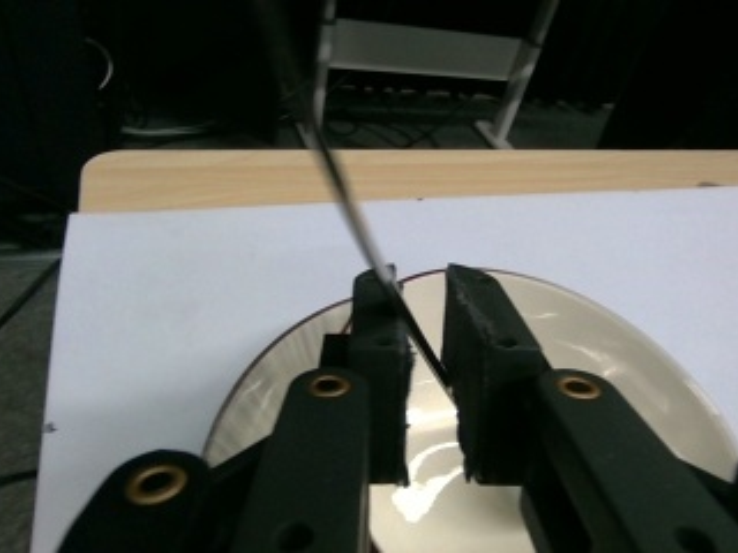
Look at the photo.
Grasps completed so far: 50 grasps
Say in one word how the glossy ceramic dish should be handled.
Gently
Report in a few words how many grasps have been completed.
50 grasps
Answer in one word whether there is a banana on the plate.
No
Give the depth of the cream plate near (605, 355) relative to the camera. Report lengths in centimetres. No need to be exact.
17
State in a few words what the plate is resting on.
A white sheet
